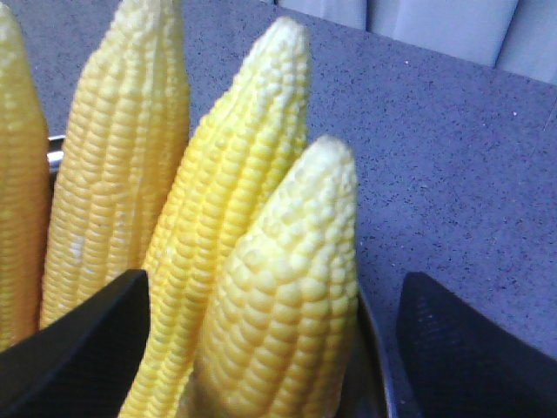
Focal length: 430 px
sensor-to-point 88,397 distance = 3.1 inches
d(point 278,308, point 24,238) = 4.6 inches
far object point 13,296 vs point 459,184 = point 459,184
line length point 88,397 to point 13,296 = 4.7 inches
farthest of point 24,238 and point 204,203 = point 24,238
